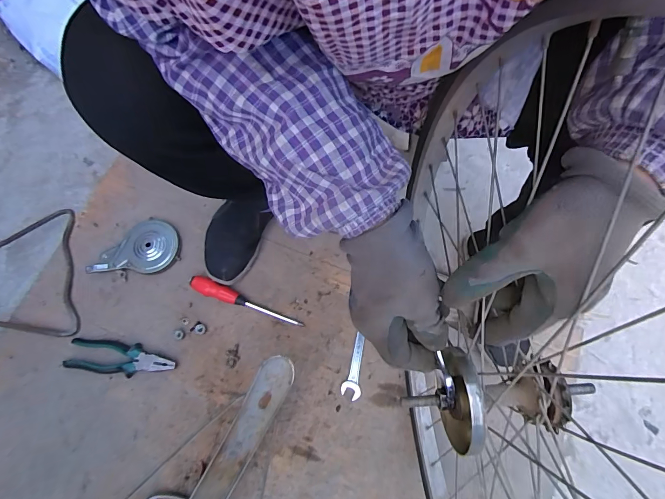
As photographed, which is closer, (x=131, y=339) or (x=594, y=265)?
(x=594, y=265)

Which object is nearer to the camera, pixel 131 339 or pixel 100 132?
pixel 100 132

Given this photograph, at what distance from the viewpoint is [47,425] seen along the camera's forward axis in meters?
0.61

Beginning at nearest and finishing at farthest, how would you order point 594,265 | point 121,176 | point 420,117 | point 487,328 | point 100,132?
point 594,265 < point 487,328 < point 100,132 < point 420,117 < point 121,176

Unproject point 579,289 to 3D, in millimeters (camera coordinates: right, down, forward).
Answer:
(159, 26, 229)

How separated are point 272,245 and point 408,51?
0.52 metres

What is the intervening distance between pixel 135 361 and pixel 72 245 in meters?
0.29

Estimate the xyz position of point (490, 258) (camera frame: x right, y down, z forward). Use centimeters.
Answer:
(10.7, 0.6, 24.1)

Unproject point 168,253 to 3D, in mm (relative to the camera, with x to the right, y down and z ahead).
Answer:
(-322, 8, 700)

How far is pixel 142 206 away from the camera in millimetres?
738

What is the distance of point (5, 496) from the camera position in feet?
1.87

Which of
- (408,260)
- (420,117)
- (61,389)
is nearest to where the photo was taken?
(408,260)

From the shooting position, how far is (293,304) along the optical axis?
677 mm

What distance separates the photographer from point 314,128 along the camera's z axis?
0.24 m

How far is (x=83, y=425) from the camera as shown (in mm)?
618

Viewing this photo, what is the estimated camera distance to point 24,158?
0.83 metres

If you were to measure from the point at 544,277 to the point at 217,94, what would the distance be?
0.26 meters

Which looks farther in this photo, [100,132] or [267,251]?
[267,251]

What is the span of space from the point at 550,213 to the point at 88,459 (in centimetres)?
76.8

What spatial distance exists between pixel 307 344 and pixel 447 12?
56.2 cm

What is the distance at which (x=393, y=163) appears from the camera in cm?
28.6

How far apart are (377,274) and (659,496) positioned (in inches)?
28.89

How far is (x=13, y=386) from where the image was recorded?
0.63 metres
